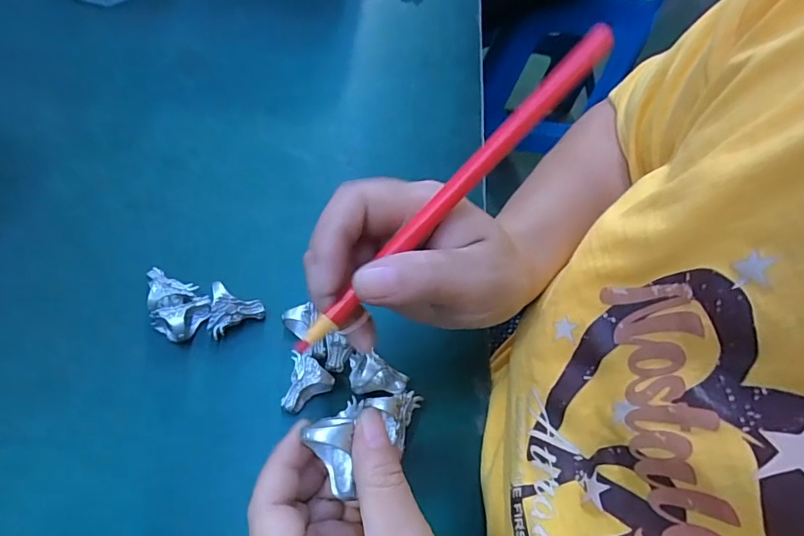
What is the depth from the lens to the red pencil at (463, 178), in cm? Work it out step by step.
Edge pixels: (612, 30), (299, 352)
True span across the line of sight ≈ 17.7 cm
Span in pixels = sqrt((612 - 299)^2 + (352 - 30)^2) = 449 px
Focal length ≈ 470 px
Distance = focal length * true span / span in pixels = 470 * 17.7 / 449 = 18.5 cm
